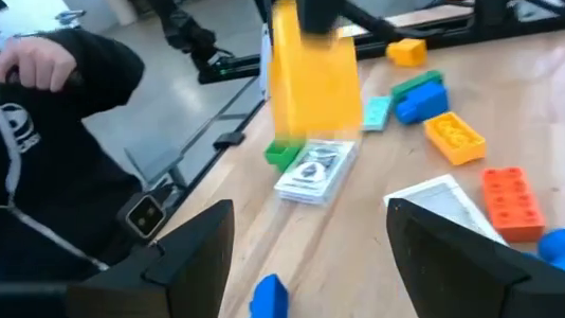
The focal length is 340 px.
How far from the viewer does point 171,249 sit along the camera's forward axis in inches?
2.75

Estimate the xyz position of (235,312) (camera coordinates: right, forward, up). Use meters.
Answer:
(-0.044, 0.318, -0.143)

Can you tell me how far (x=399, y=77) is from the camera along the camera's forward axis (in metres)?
0.53

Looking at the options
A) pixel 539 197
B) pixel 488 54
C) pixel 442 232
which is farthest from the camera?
pixel 488 54

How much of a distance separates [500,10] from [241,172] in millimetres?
439

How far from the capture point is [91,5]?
185.97 inches

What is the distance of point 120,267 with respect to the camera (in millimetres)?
63

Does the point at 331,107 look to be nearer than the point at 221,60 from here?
Yes

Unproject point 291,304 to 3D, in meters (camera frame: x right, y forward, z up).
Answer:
(0.008, 0.302, -0.128)

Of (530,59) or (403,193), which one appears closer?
(403,193)

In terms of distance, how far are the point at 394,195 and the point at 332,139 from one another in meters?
0.15

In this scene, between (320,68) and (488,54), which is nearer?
(320,68)

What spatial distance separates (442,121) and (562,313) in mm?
369

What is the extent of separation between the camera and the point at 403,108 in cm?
42.0

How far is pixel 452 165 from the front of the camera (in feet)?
1.16

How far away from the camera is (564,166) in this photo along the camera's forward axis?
0.995 ft

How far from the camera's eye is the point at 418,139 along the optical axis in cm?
40.4

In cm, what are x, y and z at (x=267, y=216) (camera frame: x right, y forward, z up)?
(-1.8, 40.1, -6.7)

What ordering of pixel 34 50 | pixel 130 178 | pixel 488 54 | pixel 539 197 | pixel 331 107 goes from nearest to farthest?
pixel 331 107
pixel 539 197
pixel 34 50
pixel 488 54
pixel 130 178

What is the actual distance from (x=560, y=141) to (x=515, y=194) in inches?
3.96

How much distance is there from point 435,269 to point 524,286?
2.4cm

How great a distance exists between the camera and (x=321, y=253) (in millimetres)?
333

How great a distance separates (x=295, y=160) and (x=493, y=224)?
22.7 centimetres
